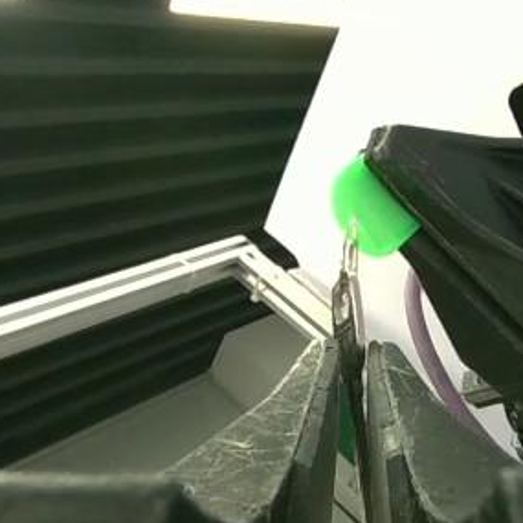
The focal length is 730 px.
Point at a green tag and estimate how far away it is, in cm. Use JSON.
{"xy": [360, 197], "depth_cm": 17.3}
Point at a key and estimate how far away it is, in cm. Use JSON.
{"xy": [344, 298], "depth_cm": 16.0}
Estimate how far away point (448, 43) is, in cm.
68.3
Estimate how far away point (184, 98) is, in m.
2.813
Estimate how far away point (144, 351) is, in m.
3.516
